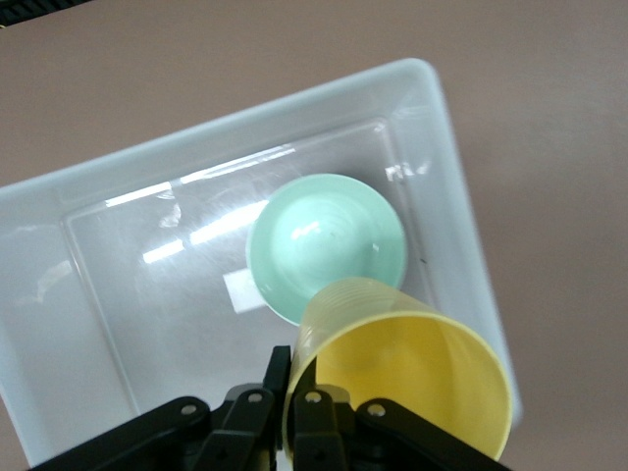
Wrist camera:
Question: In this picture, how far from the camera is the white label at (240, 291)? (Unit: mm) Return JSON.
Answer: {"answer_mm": 339}

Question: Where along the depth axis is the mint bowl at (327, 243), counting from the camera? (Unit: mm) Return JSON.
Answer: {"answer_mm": 333}

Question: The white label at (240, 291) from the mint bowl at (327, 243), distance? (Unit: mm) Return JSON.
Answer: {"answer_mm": 88}

